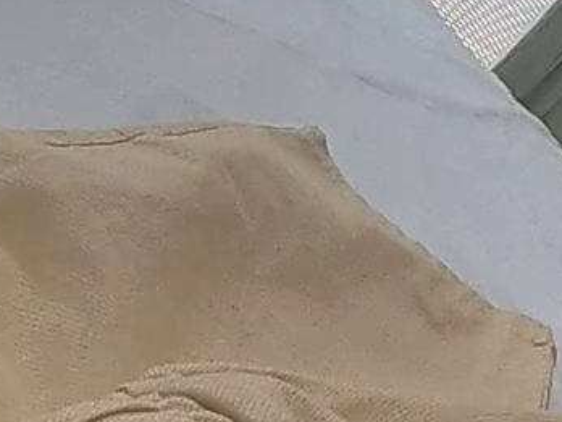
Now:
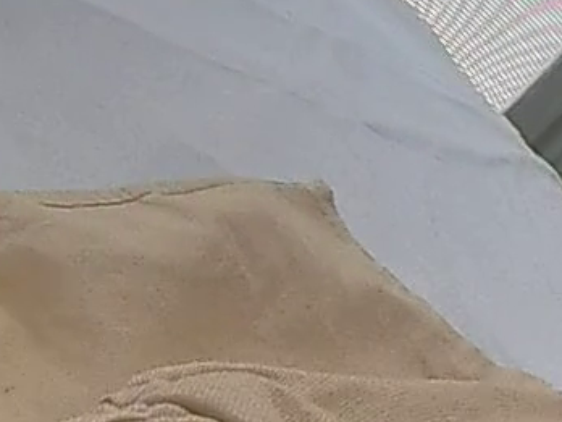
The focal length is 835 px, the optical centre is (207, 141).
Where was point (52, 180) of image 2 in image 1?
[43, 123]
